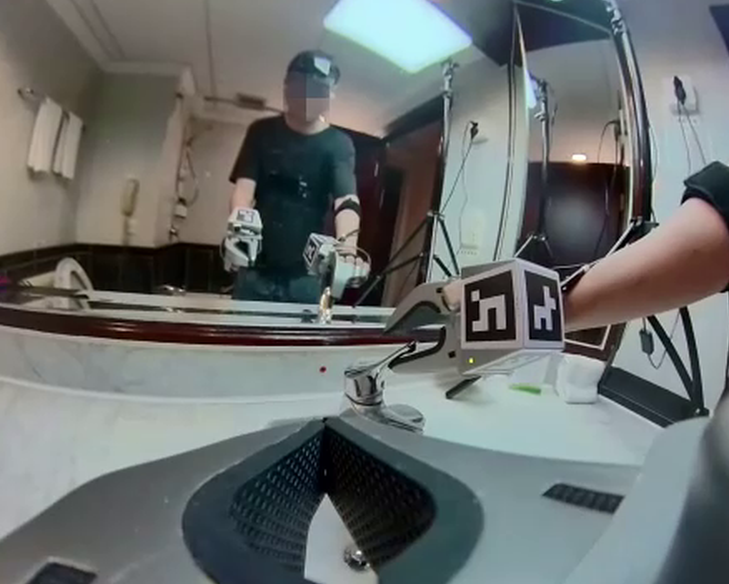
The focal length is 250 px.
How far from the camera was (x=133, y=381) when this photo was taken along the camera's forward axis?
268 millimetres

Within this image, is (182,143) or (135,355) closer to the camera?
(135,355)

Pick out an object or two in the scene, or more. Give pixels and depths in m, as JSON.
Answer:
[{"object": "faucet", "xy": [375, 388], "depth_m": 0.327}]

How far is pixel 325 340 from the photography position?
398 millimetres

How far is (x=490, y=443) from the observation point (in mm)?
365

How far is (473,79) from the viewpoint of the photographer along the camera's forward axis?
94.8 cm

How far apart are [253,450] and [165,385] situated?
1.147ft

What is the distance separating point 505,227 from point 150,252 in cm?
192.5

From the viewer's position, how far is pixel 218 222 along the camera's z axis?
1851 mm

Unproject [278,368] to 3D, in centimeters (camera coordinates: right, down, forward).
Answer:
(-13.5, 12.4, 37.6)

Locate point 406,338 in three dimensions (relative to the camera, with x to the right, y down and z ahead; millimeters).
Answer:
(83, 90, 486)

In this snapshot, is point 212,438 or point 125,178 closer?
point 212,438

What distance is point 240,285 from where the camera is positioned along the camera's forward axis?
937 millimetres

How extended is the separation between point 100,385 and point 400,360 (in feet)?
1.449

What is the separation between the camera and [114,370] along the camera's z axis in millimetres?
249

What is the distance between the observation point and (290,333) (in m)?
0.370

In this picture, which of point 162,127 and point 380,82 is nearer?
point 162,127

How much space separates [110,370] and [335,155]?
3.358 ft
